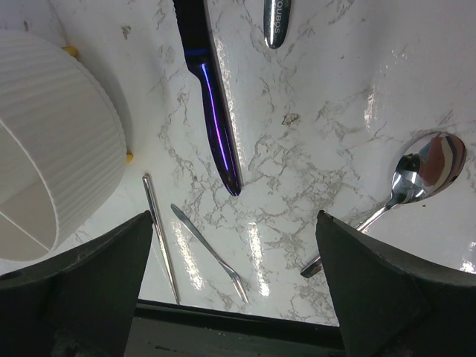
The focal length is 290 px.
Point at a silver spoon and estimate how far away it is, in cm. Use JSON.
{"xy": [432, 163], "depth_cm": 18.6}
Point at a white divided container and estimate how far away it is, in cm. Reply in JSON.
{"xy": [63, 141], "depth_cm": 16.6}
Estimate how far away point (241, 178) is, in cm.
23.6
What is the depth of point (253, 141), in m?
0.216
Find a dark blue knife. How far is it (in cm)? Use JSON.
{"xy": [192, 14], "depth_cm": 17.8}
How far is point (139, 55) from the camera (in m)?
0.204
